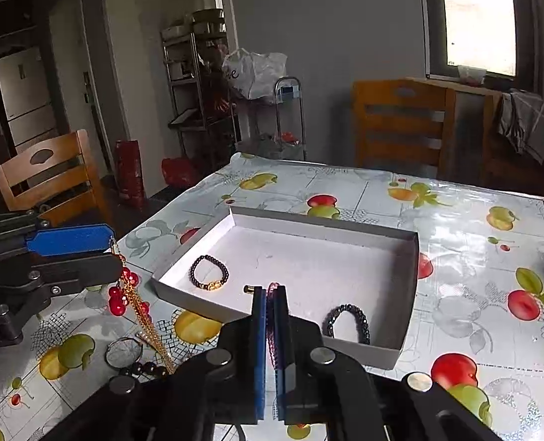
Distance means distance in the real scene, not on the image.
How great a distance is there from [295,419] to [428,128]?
4.003ft

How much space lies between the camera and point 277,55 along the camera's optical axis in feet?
3.81

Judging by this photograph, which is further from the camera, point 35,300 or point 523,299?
point 523,299

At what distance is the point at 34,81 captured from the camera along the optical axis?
2262 millimetres

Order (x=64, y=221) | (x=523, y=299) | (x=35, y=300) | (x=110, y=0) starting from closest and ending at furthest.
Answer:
(x=35, y=300) < (x=523, y=299) < (x=64, y=221) < (x=110, y=0)

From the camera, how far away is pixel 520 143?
32.17 inches

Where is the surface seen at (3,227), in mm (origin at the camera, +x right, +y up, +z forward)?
(-171, -4, 141)

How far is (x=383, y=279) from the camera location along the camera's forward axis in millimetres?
359

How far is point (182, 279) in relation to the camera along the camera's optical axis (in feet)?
1.30

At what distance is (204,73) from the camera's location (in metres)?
2.35

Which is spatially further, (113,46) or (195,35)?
(195,35)

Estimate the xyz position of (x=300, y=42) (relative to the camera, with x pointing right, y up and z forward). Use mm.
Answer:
(134, 825, 1247)

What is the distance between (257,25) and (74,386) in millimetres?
1556

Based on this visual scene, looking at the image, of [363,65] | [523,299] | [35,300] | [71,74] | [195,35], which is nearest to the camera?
[35,300]

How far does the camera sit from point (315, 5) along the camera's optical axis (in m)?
1.11

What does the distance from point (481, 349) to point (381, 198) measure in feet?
1.11

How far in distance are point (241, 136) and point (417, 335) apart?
60.71 inches

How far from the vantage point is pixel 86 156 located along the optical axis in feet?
3.40

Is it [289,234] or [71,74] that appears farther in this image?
[71,74]

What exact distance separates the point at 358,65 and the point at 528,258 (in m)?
1.12

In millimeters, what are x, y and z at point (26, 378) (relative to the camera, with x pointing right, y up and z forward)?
(-300, -194, 248)

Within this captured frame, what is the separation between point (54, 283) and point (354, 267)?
1.114 feet

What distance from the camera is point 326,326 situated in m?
0.31
